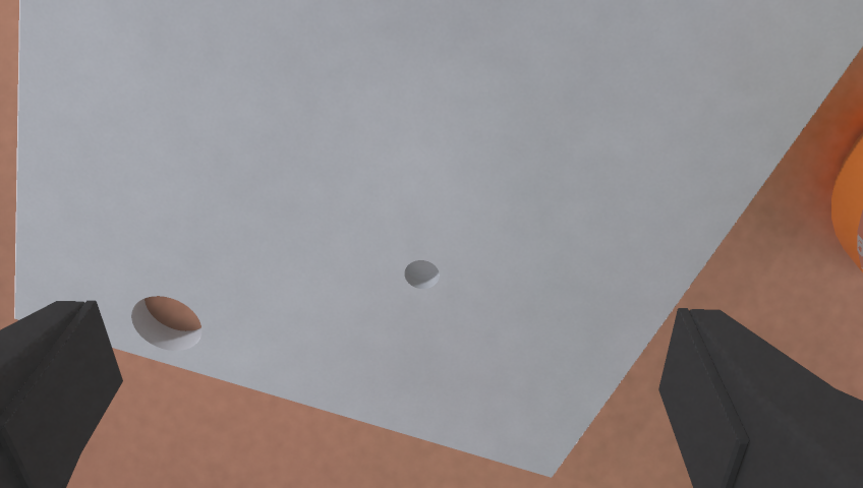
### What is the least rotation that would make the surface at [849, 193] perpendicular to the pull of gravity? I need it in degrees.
about 90 degrees

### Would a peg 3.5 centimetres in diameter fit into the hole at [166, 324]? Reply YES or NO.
NO

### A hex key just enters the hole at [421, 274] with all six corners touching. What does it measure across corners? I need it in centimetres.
about 1.0 centimetres

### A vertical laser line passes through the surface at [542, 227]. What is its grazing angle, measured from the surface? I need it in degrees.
about 90 degrees

